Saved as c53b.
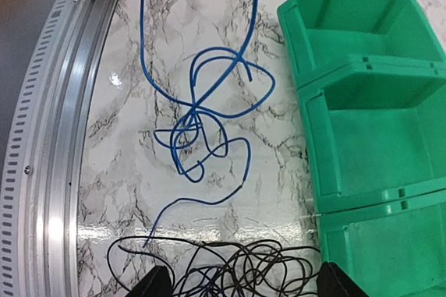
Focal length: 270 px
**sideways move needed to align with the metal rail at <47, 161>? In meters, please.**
left: 0.225

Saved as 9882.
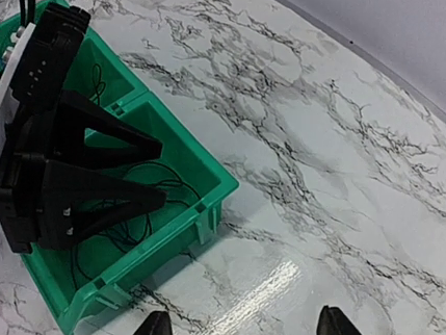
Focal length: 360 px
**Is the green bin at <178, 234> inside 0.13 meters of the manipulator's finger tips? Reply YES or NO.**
NO

